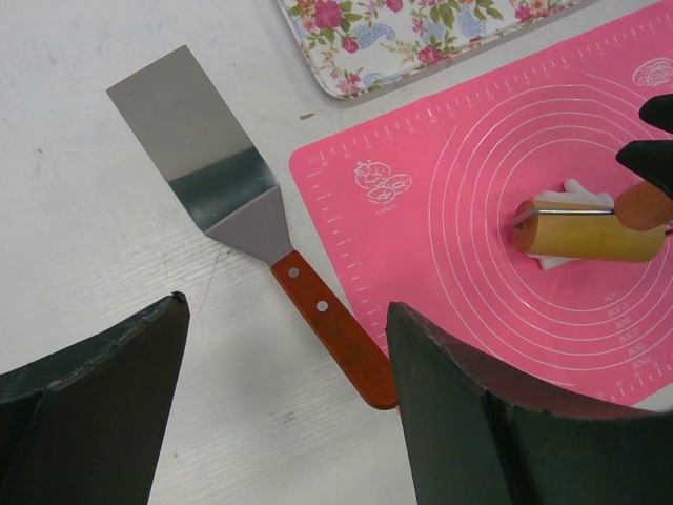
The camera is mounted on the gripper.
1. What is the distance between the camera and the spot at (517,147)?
15.4 in from the camera.
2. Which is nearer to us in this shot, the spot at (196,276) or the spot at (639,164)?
The spot at (639,164) is nearer the lens.
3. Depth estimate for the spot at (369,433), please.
13.6 in, roughly.
